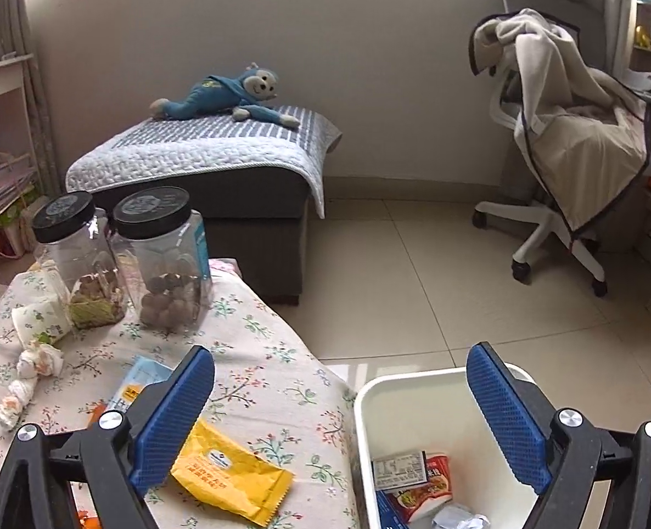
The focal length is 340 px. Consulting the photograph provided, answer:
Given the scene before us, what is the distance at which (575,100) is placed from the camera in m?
0.701

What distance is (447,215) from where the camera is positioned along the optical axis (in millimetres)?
1242

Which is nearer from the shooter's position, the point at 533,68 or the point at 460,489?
the point at 460,489

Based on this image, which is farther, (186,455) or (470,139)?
(470,139)

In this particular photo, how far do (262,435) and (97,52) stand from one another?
53.64 inches

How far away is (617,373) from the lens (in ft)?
2.015

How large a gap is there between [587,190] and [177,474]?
940mm

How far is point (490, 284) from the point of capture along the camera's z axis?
91.4 centimetres

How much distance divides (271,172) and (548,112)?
702 millimetres

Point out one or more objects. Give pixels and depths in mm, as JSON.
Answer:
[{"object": "table", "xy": [292, 334], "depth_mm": 432}]

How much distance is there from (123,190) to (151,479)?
2.198ft

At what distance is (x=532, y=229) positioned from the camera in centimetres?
117.3

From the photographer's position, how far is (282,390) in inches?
13.43

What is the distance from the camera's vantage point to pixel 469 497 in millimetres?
406

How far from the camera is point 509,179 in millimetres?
1243

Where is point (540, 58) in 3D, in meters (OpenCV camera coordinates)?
(0.523, -0.508, 0.592)

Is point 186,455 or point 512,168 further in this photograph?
point 512,168

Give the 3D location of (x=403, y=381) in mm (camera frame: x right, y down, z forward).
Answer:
(86, 131, 356)
